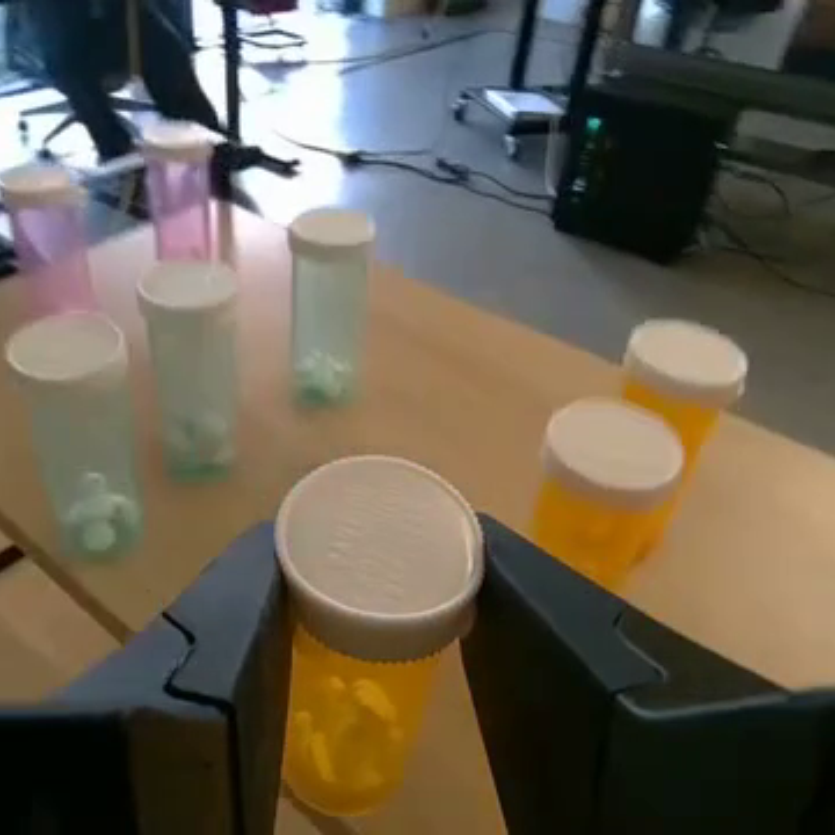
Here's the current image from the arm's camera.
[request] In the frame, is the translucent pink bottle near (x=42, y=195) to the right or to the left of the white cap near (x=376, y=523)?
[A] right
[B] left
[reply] B
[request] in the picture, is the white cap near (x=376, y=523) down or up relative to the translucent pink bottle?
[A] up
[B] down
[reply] B
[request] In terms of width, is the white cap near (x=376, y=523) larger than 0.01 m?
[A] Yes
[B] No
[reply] A
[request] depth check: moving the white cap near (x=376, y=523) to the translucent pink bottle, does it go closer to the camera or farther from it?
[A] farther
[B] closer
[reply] A
